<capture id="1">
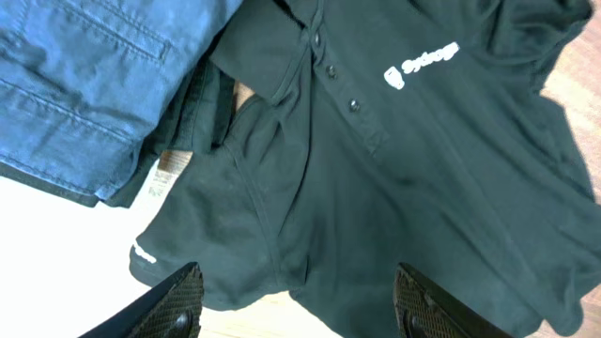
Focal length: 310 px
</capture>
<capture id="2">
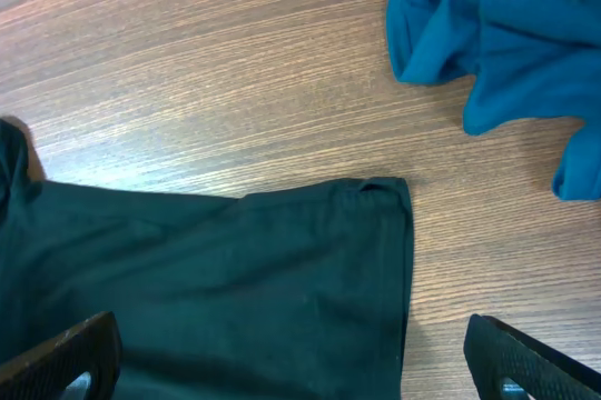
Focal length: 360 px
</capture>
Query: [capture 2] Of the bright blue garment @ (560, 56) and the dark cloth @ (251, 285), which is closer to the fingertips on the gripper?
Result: The dark cloth
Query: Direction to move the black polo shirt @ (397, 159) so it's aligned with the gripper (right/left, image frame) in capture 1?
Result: Left
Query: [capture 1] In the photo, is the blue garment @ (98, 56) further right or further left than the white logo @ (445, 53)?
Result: Left
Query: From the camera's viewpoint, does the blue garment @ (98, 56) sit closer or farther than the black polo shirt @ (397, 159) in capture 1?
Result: Closer
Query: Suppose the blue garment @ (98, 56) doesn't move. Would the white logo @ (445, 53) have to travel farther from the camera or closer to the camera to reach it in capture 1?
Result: Closer
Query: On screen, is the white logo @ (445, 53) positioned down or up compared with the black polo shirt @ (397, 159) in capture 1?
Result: Up
